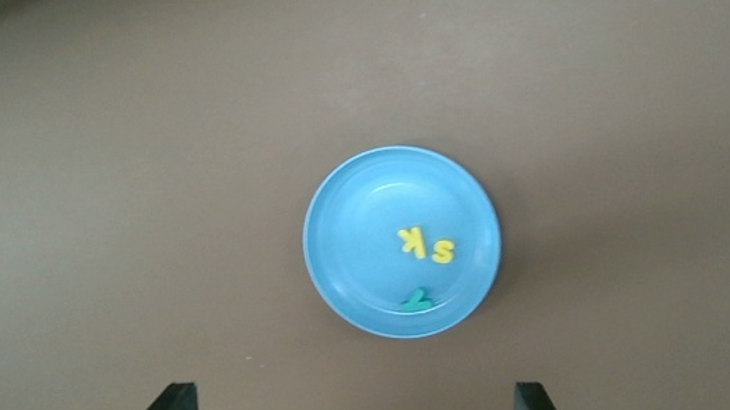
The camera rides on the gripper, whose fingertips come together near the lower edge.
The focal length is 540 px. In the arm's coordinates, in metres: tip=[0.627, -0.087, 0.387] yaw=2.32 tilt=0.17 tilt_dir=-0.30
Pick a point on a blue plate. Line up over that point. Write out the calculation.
Blue plate: at (346, 269)
Going straight down, the gripper lands at: (436, 188)
Error right in the image ≈ -0.095 m
Error up in the image ≈ -0.086 m
Image right, in the arm's axes = (cos(yaw), sin(yaw)) = (cos(2.32), sin(2.32)) = (-0.681, 0.732)
Image up, in the arm's axes = (-sin(yaw), cos(yaw)) = (-0.732, -0.681)
Move = error right · image right + error up · image up = -0.095 · (-0.681, 0.732) + (-0.086) · (-0.732, -0.681) = (0.128, -0.011) m
Target = tip + move = (0.627, -0.087) + (0.128, -0.011) = (0.755, -0.098) m
Distance to move = √(0.128² + (-0.011)²) = 0.128 m
Already lined up (within 0.02 m)? 0.128 ≥ 0.02, so no
